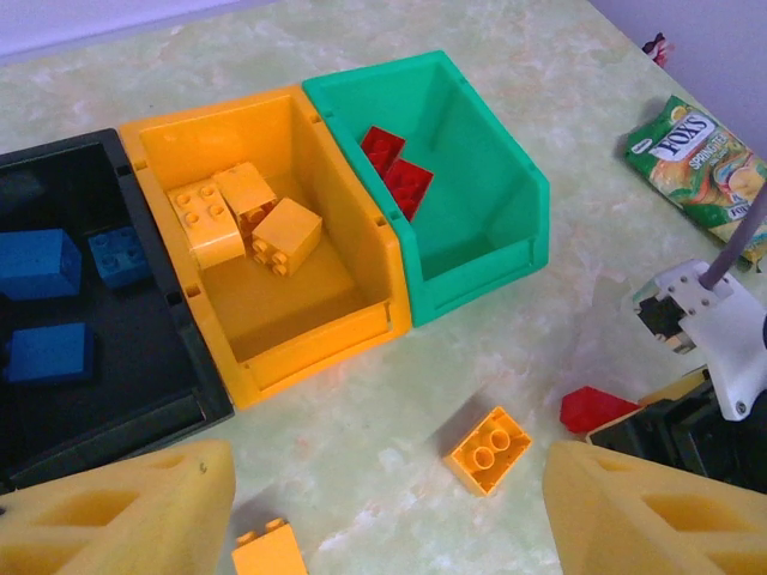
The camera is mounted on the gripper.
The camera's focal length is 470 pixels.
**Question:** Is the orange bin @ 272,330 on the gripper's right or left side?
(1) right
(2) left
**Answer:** 2

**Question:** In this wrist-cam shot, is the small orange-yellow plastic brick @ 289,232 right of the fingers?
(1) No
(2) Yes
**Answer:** 1

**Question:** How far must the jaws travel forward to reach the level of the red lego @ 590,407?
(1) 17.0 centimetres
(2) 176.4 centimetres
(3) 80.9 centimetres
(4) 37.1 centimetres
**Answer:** 1

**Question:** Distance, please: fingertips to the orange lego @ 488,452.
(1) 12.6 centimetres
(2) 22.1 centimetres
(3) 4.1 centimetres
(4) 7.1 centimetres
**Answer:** 2

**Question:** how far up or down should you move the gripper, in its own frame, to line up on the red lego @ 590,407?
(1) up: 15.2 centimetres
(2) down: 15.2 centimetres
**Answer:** 2

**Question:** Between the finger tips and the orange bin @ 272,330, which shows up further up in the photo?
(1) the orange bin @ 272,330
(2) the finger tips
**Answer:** 1

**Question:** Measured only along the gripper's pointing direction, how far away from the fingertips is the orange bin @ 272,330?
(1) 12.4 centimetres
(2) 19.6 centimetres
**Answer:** 2

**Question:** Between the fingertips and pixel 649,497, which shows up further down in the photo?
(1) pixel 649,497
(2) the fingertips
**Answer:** 1

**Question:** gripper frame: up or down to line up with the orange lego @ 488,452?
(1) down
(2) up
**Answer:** 1

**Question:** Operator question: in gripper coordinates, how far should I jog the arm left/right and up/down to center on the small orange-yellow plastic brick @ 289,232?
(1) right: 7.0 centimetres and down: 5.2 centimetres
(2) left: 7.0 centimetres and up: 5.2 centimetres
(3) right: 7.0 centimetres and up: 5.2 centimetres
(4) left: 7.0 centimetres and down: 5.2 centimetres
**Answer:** 4

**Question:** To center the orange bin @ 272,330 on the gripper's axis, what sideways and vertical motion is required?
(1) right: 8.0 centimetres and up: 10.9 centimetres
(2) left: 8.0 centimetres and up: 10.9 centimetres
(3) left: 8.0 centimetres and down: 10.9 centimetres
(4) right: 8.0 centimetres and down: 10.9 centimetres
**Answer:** 3

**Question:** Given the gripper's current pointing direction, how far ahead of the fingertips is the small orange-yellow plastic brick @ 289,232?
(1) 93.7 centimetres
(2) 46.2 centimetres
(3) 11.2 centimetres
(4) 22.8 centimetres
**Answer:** 4

